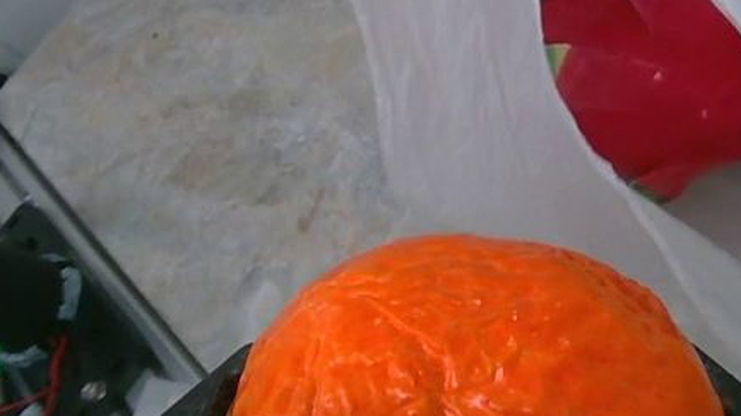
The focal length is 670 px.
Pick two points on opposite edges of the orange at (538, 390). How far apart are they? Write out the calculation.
Real span ~ 5.3 cm
Endpoints: (238, 390), (711, 390)
Span in pixels = 711 - 238 = 473 px
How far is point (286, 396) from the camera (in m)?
0.071
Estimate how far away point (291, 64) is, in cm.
46.4
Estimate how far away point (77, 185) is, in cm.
50.0
